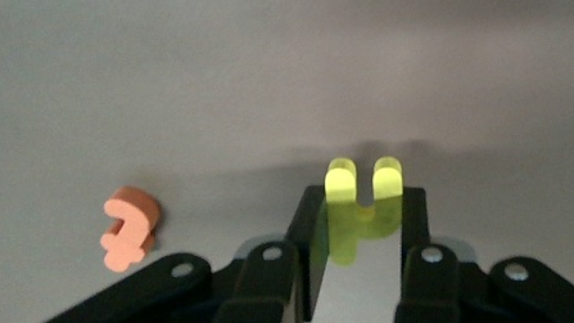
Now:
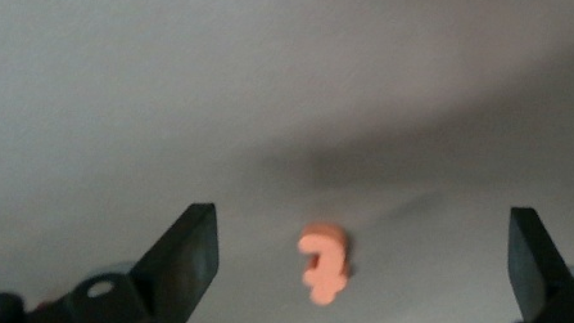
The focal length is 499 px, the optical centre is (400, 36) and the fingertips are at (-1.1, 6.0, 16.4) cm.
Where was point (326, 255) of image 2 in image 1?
[132, 224]
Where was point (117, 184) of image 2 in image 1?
out of view
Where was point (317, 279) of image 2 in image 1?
[115, 245]
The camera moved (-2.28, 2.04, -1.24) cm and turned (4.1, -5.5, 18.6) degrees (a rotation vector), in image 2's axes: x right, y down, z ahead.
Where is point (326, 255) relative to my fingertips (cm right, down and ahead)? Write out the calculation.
Match in image 1: (132, 224)
Lens distortion: small
With the camera's turn undone = (132, 224) rotated by (-4.1, 5.5, -18.6) degrees = (260, 326)
Disparity in y = 326 − 255 = 71 px
Pixels from centre = 326 − 36 = 290 px
Depth = (focal length × move down − pixels from centre × move ahead) / disparity = (499 × 2.04 − 290 × (-1.24)) / 71 = (1017.96 − (-359.6)) / 71 = 1377.56 / 71 = 19.4 cm
Right of the camera = (x − centre x) × depth / focal length = (326 − 400) × 19.4 / 499 = -2.9 cm
Down from the camera = (y − centre y) × depth / focal length = (255 − 36) × 19.4 / 499 = 8.5 cm
From the fingertips = (right, down, depth) − fingertips = (-2.9, 8.5, 19.4) − (-1.1, 6.0, 16.4) = (-1.8, 2.5, 3.0) cm
Between the fingers? no
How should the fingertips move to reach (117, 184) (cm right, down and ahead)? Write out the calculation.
Match in image 1: out of view, so can't triangulate
Estimated depth ≈ 19.0 cm
Right of the camera = (x − centre x) × depth / focal length = (117 − 400) × 19.0 / 499 = -10.8 cm
Down from the camera = (y − centre y) × depth / focal length = (184 − 36) × 19.0 / 499 = 5.6 cm
From the fingertips = (right, down, depth) − fingertips = (-10.8, 5.6, 19.0) − (-1.1, 6.0, 16.4) = (-9.7, -0.4, 2.6) cm
Between the fingers? no
